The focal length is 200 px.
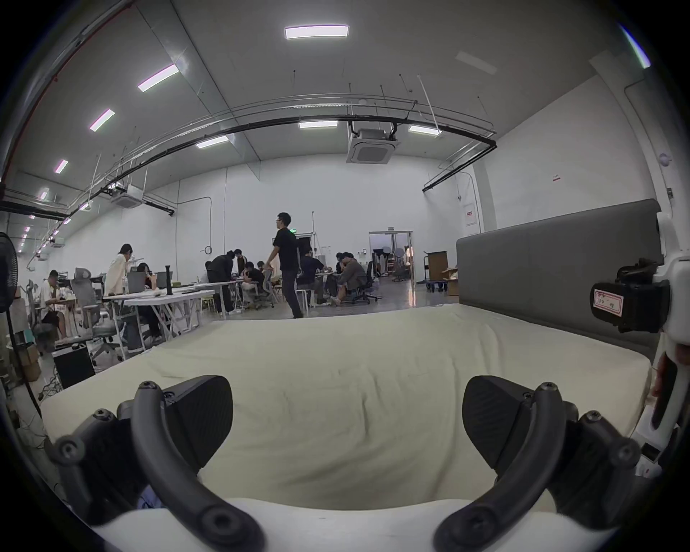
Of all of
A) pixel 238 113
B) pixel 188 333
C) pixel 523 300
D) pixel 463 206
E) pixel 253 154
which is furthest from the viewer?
pixel 463 206

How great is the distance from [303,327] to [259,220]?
268.64 inches

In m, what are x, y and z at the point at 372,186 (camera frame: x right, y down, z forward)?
(1.014, -3.415, 7.252)

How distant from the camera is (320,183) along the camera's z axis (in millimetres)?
7085

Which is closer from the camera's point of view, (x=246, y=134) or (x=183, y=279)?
(x=246, y=134)

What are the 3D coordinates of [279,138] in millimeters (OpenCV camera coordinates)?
(-2214, -4628, 5603)

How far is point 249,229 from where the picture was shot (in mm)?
6871

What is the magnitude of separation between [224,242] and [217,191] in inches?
85.95

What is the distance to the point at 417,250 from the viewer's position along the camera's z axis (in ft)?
24.506

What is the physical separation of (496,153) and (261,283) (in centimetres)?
912.5

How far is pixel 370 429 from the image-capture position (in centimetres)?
34.3

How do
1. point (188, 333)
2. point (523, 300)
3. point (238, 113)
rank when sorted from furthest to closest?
point (238, 113) → point (188, 333) → point (523, 300)

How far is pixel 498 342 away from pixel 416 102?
4954mm

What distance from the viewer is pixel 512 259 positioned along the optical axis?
0.882m

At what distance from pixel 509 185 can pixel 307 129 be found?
7.209 meters

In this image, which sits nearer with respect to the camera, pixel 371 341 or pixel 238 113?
pixel 371 341

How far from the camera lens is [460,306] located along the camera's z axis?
1.335m

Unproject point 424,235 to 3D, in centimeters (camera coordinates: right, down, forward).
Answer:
(305.4, -160.6, 745.9)

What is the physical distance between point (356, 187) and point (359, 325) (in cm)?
706.8

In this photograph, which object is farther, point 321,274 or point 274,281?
point 274,281

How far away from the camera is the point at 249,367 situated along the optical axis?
0.647 metres

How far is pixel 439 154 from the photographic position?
6891 mm

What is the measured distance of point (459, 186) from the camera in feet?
23.957
